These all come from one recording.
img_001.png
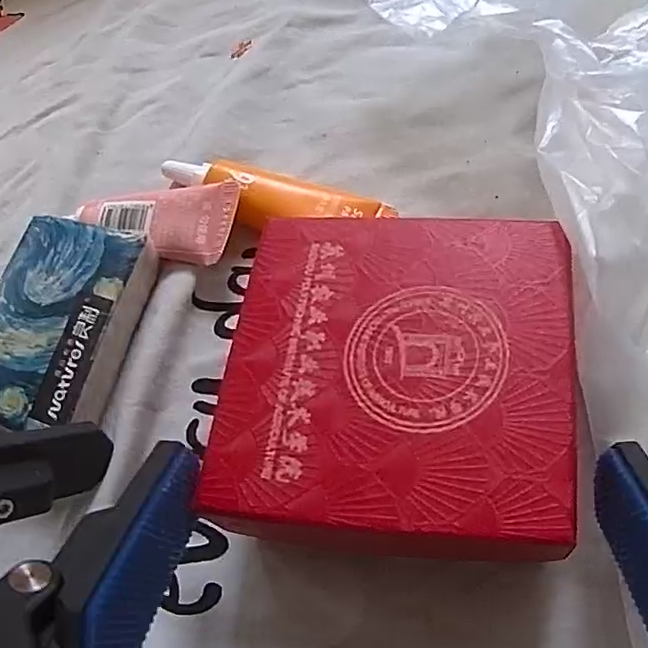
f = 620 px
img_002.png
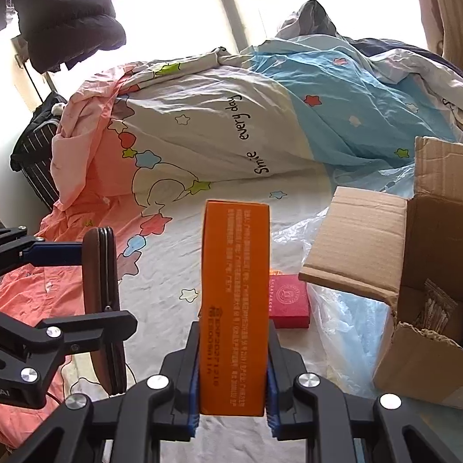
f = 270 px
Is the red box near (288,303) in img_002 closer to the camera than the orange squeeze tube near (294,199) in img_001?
No
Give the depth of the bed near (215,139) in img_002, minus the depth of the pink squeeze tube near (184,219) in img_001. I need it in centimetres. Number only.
38.8
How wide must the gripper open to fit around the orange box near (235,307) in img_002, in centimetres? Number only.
2.2
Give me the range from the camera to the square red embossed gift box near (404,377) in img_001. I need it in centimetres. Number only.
11.3
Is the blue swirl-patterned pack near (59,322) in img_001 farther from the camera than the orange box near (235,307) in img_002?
Yes
